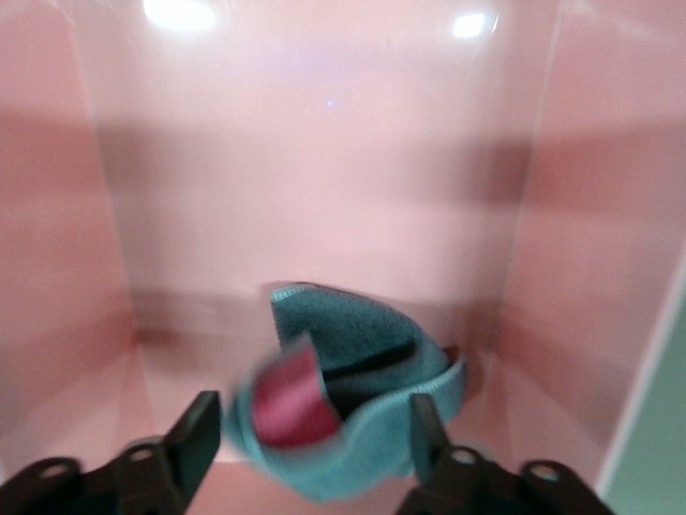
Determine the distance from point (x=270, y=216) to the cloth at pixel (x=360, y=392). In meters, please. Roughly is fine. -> Approx. 0.10 m.
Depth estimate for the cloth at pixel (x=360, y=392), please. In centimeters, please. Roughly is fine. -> Approx. 21 cm.
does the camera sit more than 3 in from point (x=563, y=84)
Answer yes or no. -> Yes.
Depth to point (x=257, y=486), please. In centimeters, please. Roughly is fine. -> Approx. 28 cm.
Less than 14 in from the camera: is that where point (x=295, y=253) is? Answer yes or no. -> Yes.
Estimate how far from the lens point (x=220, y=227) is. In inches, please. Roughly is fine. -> Approx. 9 in.
